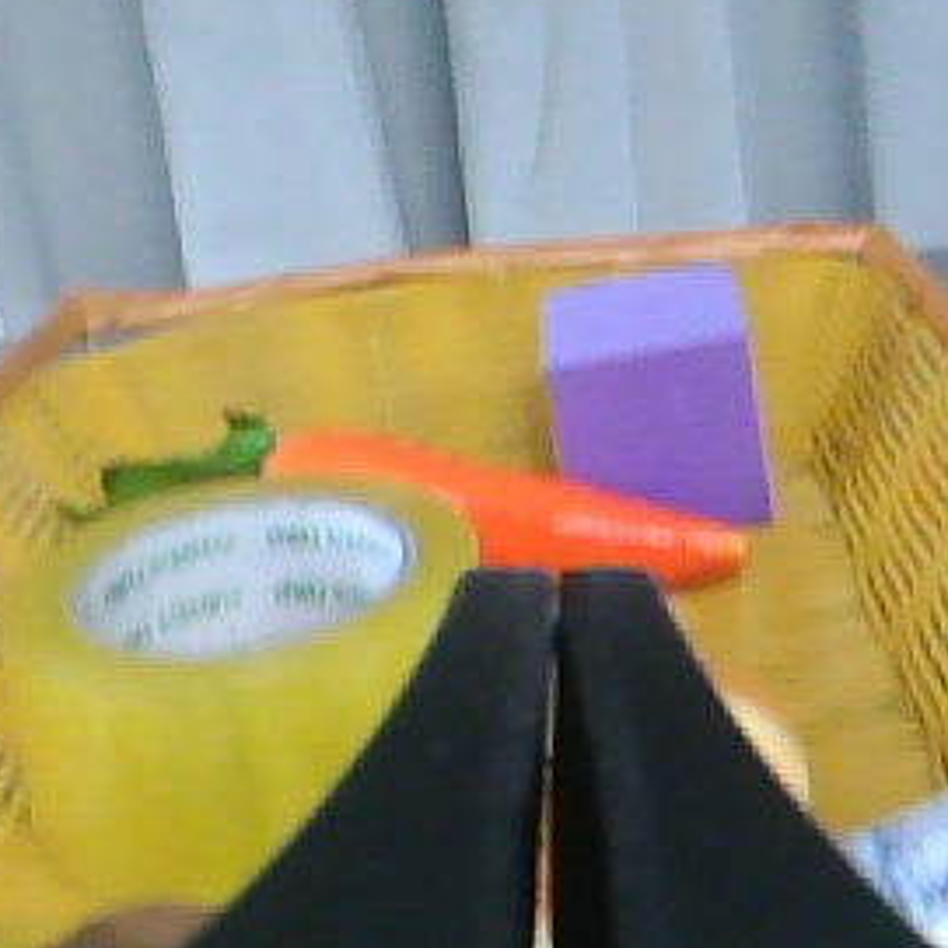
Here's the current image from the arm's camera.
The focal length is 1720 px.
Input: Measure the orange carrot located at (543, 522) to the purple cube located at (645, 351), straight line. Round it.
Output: ~2 inches.
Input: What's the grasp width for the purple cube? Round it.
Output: ~2 inches.
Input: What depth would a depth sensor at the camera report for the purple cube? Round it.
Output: ~19 inches.
